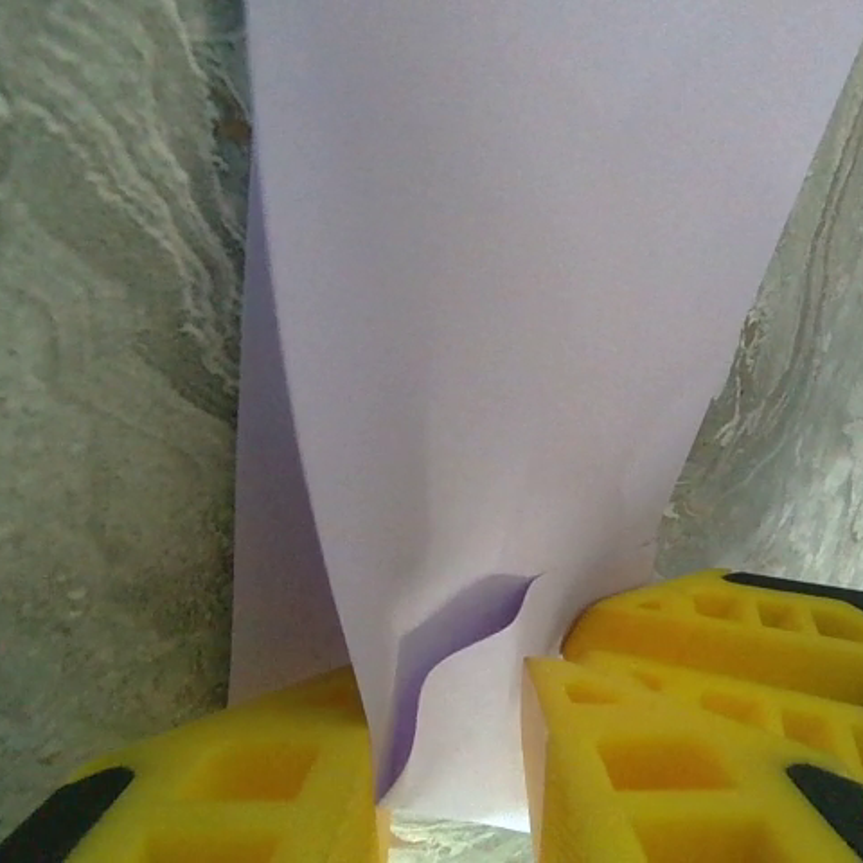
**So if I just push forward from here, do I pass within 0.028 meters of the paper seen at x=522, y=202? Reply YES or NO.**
NO

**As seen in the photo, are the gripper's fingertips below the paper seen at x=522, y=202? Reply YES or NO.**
YES

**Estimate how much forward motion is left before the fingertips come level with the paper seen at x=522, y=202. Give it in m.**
0.020

